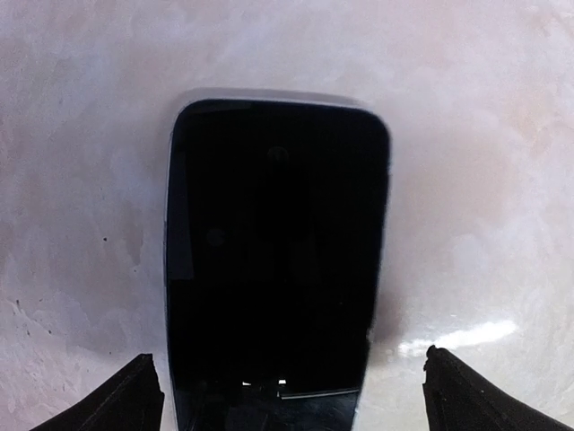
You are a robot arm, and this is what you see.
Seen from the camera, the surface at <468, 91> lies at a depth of 10 cm.
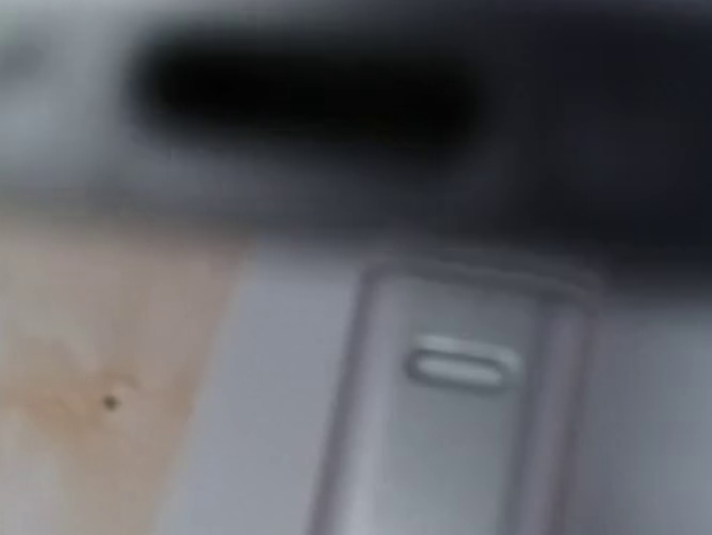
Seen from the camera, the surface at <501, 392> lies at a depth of 9 cm.
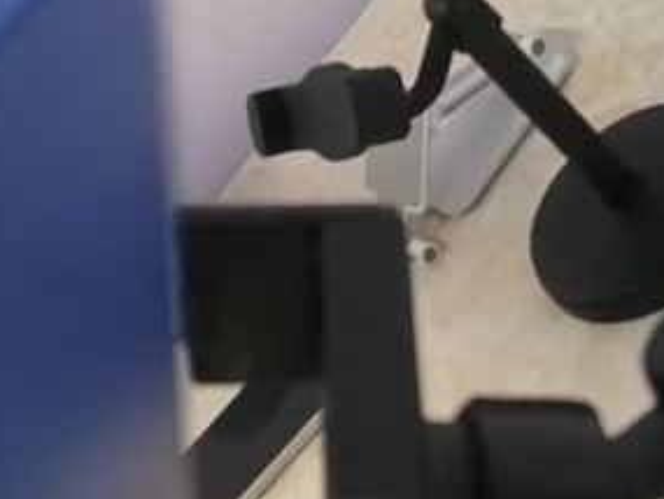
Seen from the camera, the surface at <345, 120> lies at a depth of 41 cm.
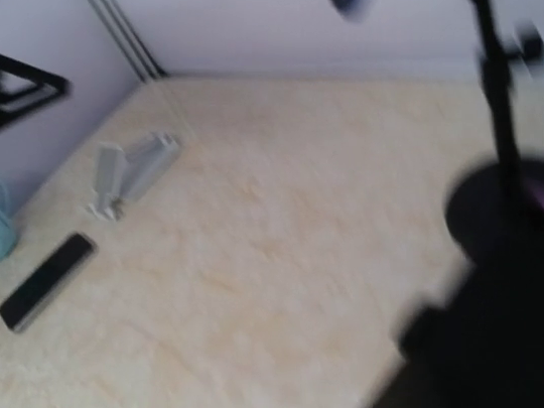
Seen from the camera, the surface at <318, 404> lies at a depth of 35 cm.
